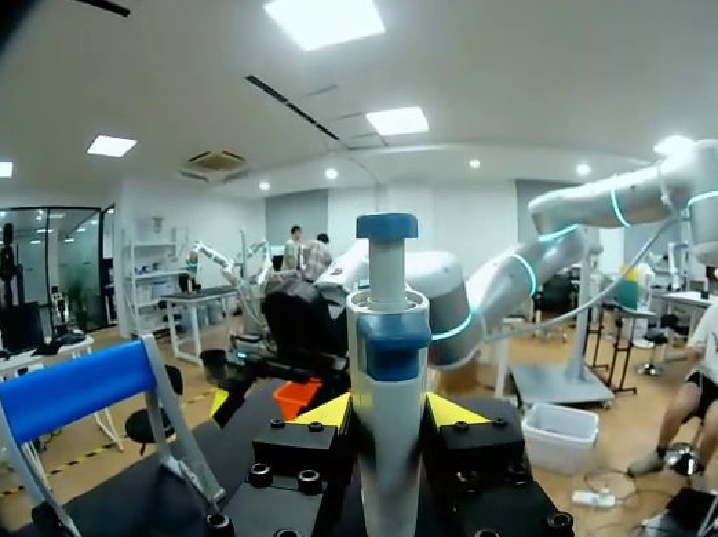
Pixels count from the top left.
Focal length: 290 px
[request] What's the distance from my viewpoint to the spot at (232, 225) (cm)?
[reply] Roughly 567.6 cm from the viewpoint.
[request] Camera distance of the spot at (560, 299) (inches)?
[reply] It's 123.8 in away.
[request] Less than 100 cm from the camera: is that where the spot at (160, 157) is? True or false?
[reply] False.
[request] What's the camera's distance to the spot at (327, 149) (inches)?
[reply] It's roughly 153.9 in from the lens.
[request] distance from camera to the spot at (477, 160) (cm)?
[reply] Around 389.8 cm.
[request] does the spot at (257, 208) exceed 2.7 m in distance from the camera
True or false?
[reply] True.
